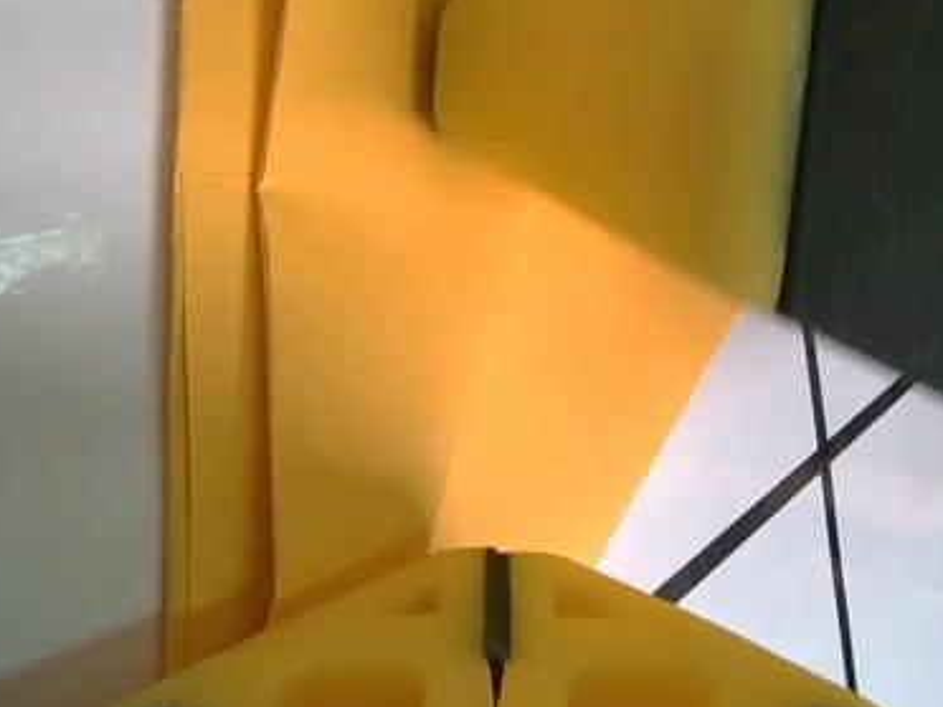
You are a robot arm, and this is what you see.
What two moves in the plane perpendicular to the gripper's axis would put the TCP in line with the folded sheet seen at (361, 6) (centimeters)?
To center the folded sheet seen at (361, 6) on the tool axis, the gripper moves 1.3 cm left and 5.0 cm up.
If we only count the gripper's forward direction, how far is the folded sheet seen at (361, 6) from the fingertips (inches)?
The folded sheet seen at (361, 6) is 1.0 in ahead.
